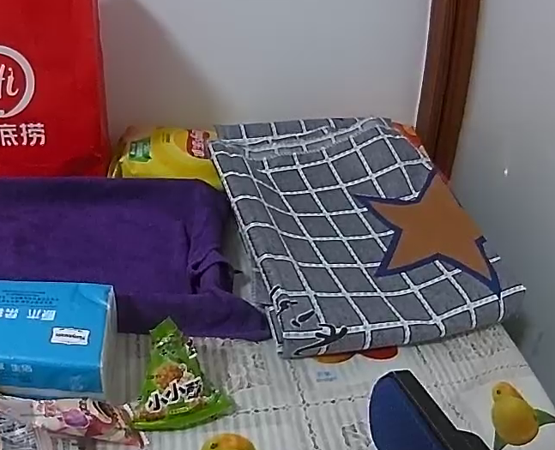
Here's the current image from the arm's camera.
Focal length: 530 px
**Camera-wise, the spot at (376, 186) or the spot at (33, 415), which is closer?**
spot at (33, 415)

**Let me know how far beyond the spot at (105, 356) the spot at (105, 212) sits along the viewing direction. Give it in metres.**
0.218

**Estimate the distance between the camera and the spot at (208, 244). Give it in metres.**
0.490

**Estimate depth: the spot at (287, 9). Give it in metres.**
0.661

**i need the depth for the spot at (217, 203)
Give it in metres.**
0.563

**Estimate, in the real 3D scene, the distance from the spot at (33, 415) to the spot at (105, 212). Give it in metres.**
0.313

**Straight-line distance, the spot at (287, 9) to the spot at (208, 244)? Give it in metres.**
0.357

